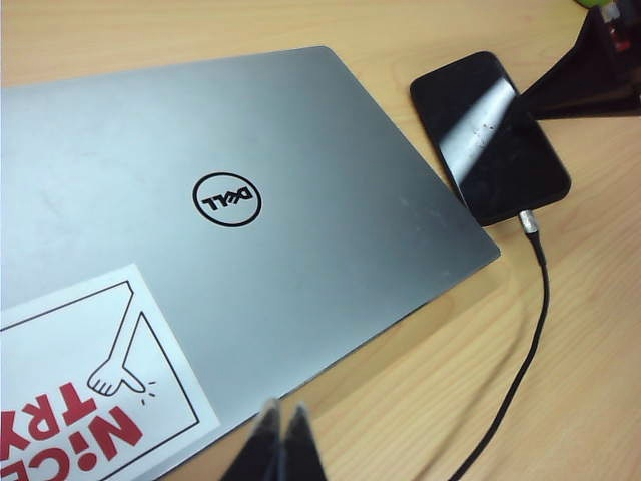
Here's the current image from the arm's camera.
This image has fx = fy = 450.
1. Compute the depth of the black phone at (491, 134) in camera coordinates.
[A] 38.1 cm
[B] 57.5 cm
[A] 38.1 cm
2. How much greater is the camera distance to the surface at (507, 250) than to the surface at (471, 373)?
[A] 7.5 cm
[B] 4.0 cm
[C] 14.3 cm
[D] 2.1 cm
[A] 7.5 cm
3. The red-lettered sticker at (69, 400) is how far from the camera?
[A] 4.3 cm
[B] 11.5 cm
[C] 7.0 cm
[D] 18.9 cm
[D] 18.9 cm
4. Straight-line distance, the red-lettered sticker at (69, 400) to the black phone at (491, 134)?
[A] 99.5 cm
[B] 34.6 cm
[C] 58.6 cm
[B] 34.6 cm
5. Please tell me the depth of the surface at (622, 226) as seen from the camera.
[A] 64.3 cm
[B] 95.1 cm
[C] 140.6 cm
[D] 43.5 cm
[D] 43.5 cm
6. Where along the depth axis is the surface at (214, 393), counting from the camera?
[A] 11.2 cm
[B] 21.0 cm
[B] 21.0 cm
